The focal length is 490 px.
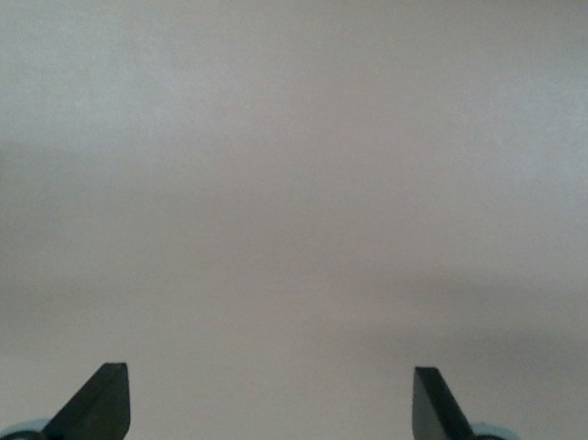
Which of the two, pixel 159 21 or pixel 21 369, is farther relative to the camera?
pixel 21 369

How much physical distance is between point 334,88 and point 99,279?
0.351 metres

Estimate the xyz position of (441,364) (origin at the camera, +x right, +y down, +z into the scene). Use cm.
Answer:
(17.5, 17.2, 57.7)

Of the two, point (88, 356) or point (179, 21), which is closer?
point (179, 21)

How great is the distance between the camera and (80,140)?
1.820 feet

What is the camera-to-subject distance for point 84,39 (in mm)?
541

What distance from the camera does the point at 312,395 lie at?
0.584 metres

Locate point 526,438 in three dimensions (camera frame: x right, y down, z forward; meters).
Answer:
(0.282, 0.265, 0.585)

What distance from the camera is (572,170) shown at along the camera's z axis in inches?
21.53

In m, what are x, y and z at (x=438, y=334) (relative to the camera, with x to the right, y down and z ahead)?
(0.171, 0.135, 0.573)

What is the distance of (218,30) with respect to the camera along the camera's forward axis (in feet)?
1.760

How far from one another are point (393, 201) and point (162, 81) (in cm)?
29.7

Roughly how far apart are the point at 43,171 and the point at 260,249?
265 millimetres

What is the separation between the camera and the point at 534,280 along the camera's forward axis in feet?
1.847

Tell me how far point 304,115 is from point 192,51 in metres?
0.145

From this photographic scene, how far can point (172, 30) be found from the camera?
53.8cm

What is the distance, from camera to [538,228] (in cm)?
55.6

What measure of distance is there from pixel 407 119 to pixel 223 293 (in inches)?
11.50

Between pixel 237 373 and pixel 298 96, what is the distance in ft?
1.088

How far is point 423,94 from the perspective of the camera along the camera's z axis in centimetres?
54.0

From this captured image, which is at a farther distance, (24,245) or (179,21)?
(24,245)
